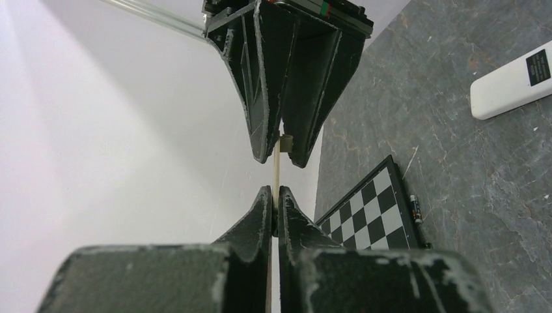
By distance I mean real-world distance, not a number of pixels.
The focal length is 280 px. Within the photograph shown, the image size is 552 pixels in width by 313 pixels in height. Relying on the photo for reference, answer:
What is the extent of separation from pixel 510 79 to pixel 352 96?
402 millimetres

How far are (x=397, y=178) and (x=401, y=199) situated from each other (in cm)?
3.8

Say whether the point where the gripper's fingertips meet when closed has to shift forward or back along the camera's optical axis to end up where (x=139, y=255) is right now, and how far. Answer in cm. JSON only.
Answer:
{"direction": "back", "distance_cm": 11.4}

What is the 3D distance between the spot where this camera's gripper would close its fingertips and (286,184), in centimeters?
58.9

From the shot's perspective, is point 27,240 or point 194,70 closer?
point 27,240

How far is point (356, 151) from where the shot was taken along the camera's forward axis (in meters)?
0.602

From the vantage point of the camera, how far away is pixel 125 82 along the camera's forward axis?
0.670 meters

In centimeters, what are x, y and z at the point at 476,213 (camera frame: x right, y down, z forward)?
(22.3, 6.4, 31.7)

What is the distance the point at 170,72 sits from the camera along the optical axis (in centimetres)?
72.5

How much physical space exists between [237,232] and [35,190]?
628 mm

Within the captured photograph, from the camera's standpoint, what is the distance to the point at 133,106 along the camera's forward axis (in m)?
0.657

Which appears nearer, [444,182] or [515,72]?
[515,72]

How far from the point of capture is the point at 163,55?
0.733 metres

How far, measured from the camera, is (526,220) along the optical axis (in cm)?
27.0

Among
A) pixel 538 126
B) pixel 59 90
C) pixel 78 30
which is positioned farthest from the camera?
pixel 78 30

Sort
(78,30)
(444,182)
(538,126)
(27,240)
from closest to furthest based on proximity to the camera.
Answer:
(538,126) < (444,182) < (27,240) < (78,30)

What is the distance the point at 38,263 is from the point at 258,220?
1.957 ft

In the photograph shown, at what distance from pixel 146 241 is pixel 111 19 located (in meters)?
0.566

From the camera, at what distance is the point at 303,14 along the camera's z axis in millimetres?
143

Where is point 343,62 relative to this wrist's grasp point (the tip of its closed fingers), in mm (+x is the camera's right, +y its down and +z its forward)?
(38, -73, 12)

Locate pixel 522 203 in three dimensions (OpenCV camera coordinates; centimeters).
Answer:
(24.1, 4.6, 27.7)

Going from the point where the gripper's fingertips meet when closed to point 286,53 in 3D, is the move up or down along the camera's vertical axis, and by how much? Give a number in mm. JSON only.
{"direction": "up", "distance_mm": 72}

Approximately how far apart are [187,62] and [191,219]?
1.364 ft

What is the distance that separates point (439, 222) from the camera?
0.358 meters

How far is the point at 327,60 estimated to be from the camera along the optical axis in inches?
6.24

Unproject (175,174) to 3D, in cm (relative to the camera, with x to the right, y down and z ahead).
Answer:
(-24.0, 3.9, 64.2)

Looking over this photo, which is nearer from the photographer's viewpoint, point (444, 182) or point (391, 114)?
point (444, 182)
